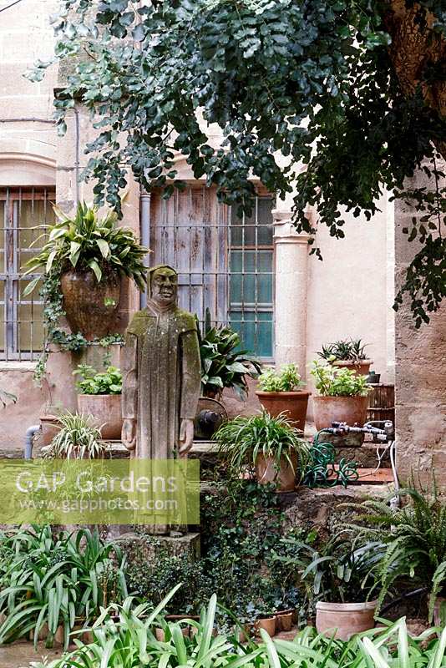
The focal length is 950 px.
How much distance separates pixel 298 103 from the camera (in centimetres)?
375

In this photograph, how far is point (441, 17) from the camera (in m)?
3.78

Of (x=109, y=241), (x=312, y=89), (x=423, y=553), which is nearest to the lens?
(x=312, y=89)

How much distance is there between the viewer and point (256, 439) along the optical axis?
6.66 metres

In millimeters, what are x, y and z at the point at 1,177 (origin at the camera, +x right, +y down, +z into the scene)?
(-2300, -1624, 9883)

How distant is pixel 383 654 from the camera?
337cm

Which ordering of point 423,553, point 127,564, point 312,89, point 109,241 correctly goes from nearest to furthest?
point 312,89 < point 423,553 < point 127,564 < point 109,241

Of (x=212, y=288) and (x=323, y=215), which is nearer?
(x=323, y=215)

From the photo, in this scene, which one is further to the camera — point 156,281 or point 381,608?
point 156,281

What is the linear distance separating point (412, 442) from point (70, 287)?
3.59 metres

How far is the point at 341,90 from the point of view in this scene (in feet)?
13.0

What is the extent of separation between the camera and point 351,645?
3621 mm

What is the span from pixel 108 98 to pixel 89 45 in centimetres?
26

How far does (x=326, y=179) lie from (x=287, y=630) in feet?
8.95

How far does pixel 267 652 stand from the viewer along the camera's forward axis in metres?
3.36

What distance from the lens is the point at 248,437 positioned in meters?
6.70

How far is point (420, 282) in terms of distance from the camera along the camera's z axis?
18.5 feet

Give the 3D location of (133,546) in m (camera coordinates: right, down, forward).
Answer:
(-0.59, 1.39, 6.25)

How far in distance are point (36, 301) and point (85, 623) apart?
4.94 metres

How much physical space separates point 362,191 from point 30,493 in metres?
3.64

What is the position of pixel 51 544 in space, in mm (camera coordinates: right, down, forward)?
(-1136, 1390, 6305)

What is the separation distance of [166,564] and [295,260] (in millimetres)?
4136
